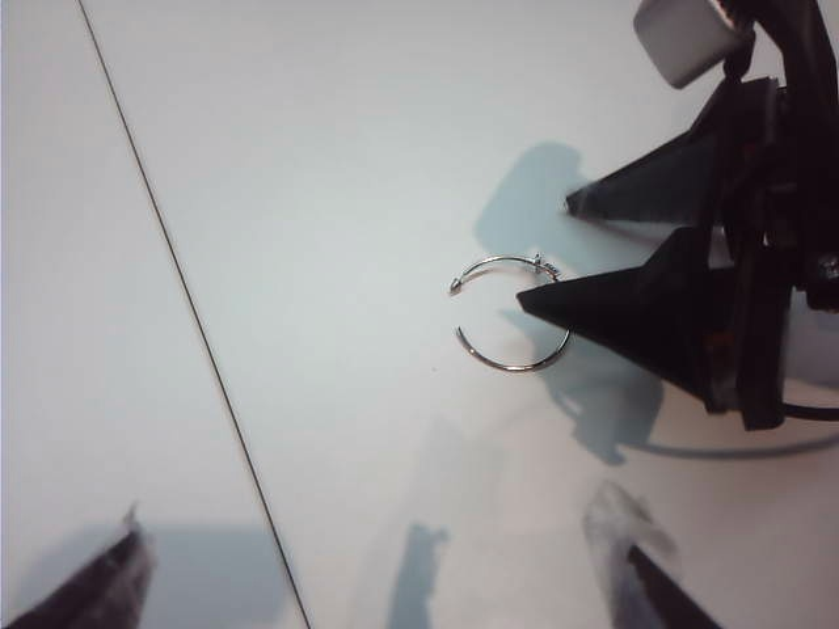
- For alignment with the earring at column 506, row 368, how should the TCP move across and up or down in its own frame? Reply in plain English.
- You'd move 4.0 cm right and 6.4 cm down.
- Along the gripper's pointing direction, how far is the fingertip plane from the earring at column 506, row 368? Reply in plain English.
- 14.8 cm.
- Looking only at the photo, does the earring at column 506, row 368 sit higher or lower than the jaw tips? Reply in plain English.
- In the photo, the earring at column 506, row 368 appears higher than the jaw tips.
